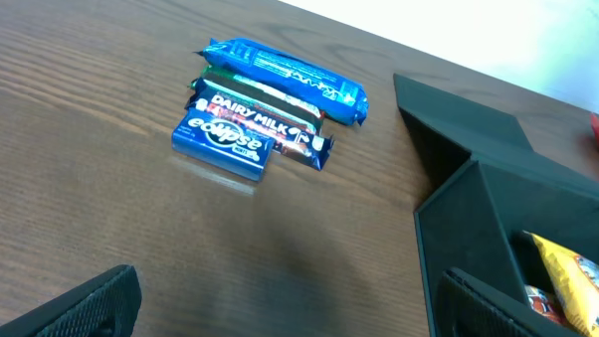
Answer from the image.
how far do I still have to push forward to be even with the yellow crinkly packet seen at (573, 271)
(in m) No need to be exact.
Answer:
0.11m
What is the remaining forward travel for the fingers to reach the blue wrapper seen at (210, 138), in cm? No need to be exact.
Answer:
18cm
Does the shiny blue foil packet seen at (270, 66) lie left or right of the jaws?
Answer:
left
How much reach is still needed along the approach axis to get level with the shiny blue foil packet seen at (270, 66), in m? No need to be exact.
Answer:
0.27m
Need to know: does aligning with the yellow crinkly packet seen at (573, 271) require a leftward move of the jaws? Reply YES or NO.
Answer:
NO
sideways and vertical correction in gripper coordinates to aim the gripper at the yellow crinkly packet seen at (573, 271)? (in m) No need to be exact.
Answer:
0.22m right and 0.10m down
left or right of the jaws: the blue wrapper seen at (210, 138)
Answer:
left
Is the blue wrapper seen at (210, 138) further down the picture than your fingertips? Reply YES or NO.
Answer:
NO
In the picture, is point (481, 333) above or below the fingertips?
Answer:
below
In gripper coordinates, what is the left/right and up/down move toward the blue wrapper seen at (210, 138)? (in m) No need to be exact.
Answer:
0.06m left and 0.02m down
